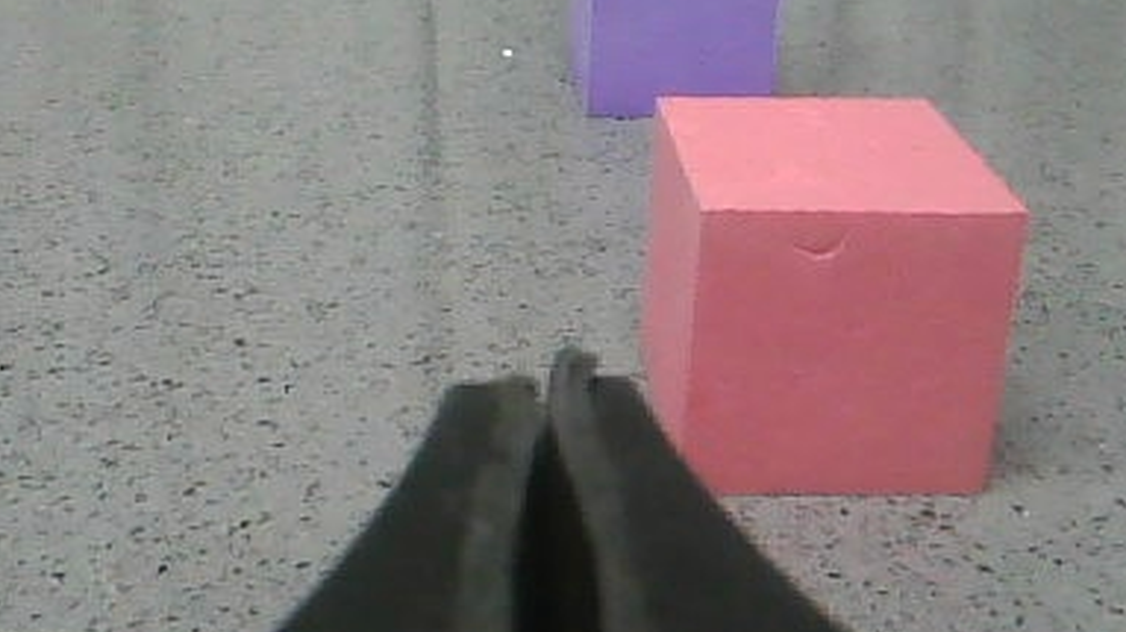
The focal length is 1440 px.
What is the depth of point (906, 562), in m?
0.259
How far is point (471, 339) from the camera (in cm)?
33.2
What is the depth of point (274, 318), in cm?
33.8
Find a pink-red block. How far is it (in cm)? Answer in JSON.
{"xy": [833, 263], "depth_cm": 25.9}
